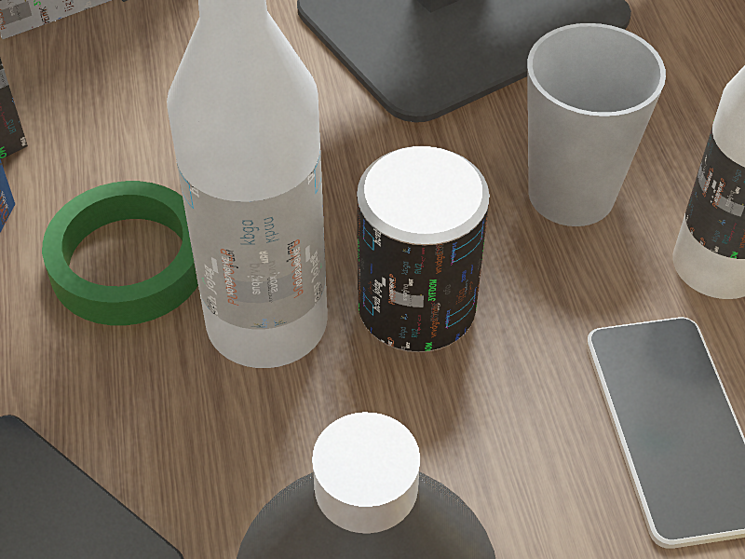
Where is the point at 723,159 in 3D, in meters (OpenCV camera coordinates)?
(0.200, -0.068, 0.686)

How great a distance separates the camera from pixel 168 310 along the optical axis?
2.472 ft

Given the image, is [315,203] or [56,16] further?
[56,16]

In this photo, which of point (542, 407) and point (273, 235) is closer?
point (273, 235)

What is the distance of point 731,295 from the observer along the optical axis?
0.761m

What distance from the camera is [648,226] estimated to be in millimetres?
801

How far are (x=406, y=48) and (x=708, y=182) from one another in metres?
0.279

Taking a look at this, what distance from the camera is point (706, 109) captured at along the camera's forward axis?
871 millimetres

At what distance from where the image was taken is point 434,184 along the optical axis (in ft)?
2.213

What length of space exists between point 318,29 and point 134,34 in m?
0.141

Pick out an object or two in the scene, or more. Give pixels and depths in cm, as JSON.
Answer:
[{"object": "can", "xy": [420, 247], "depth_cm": 65.5}, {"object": "cup", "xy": [582, 141], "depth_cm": 72.7}]

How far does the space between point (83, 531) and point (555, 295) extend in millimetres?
321

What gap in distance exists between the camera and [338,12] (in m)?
0.921

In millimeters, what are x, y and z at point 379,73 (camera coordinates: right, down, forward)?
(5, -150, 879)

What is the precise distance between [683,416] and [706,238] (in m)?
0.112

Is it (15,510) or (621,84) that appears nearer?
(15,510)

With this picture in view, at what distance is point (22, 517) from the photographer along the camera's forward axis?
658 mm

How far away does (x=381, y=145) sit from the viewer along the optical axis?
0.847m
